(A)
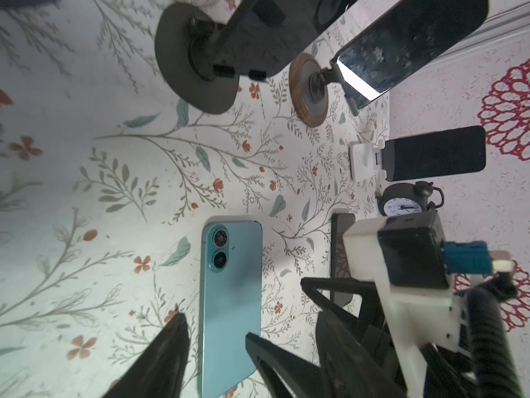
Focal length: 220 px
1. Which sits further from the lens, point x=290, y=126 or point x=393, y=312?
point x=290, y=126
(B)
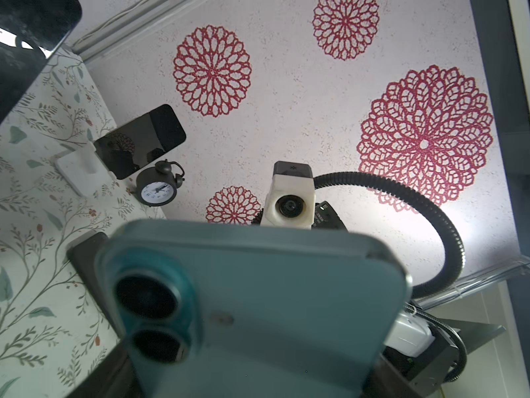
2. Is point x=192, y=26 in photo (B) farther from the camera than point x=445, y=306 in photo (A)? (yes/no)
yes
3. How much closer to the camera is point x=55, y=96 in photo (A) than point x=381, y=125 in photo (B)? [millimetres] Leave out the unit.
527
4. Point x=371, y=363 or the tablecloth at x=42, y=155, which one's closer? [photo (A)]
point x=371, y=363
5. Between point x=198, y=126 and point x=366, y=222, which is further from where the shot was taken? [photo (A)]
point x=198, y=126
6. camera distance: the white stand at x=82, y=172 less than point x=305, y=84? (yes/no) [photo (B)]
yes
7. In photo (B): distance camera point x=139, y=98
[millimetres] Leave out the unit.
575
